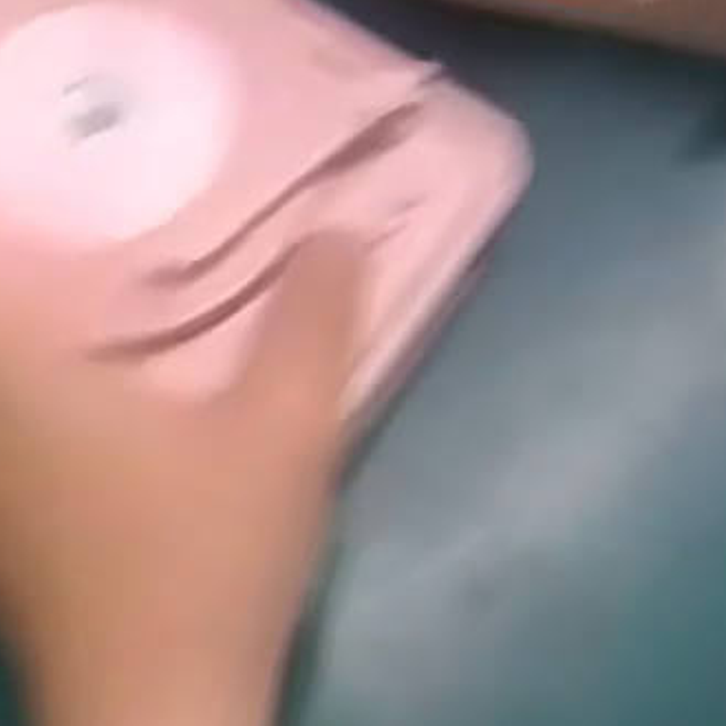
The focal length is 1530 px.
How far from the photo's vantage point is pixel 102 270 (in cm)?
30.9

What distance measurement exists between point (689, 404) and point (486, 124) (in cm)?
12.7

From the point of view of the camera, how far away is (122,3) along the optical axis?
0.330 m

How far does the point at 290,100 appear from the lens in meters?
0.326

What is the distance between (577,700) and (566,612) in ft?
0.078

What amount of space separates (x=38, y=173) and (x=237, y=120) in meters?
0.043

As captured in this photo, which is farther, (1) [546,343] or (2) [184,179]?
(1) [546,343]

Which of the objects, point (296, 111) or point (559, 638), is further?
point (559, 638)

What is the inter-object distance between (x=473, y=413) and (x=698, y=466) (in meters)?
0.062

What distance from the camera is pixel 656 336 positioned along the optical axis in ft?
1.356

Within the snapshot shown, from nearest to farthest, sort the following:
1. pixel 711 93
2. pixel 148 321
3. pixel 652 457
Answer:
pixel 148 321 → pixel 711 93 → pixel 652 457

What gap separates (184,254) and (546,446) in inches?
5.74

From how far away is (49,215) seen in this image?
0.313 meters

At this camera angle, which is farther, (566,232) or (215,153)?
(566,232)

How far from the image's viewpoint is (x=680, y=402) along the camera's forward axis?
1.376ft

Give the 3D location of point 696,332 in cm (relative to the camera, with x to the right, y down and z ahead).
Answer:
(8.8, -0.9, 41.3)

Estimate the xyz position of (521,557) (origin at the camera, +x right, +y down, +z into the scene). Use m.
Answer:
(0.043, 0.053, 0.429)

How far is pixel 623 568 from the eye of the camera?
17.05 inches

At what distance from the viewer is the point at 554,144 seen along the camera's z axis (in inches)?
15.74

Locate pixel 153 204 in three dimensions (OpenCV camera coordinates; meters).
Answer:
(-0.044, -0.033, 0.317)

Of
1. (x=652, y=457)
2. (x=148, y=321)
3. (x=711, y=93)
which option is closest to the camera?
(x=148, y=321)

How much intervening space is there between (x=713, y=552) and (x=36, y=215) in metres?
0.218

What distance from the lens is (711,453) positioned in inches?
16.72
